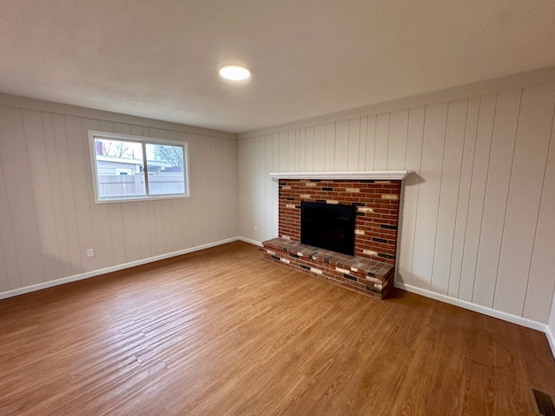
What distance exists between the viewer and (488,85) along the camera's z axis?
2.33 metres

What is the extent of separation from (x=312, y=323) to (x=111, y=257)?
3165mm

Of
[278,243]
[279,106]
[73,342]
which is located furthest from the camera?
[278,243]

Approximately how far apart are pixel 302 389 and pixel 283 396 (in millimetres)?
142

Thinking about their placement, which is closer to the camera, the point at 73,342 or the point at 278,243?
the point at 73,342

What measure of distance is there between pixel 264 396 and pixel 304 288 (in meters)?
1.61

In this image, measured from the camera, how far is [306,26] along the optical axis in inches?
57.6

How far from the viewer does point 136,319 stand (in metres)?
2.45

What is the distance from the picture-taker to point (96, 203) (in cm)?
343

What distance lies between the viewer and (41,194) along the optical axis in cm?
300

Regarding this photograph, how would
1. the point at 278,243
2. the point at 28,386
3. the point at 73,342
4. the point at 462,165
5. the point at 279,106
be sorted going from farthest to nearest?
the point at 278,243 > the point at 279,106 > the point at 462,165 > the point at 73,342 > the point at 28,386

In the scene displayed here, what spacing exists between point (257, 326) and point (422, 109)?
300 cm

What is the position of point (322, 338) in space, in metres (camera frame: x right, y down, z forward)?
(0.41, 1.18, 2.17)

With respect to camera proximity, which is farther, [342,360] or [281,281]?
[281,281]

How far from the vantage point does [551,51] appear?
176 centimetres

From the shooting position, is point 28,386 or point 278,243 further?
point 278,243

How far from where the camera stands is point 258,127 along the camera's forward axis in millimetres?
4481

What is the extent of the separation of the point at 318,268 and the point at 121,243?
10.0ft

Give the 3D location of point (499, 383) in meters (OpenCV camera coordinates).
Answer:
(1.58, 1.25, 1.71)

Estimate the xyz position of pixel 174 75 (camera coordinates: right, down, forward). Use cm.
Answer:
(-94, -121, 216)

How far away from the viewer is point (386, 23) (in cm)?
144

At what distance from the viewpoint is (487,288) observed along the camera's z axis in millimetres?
2519

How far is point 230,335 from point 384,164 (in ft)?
8.81
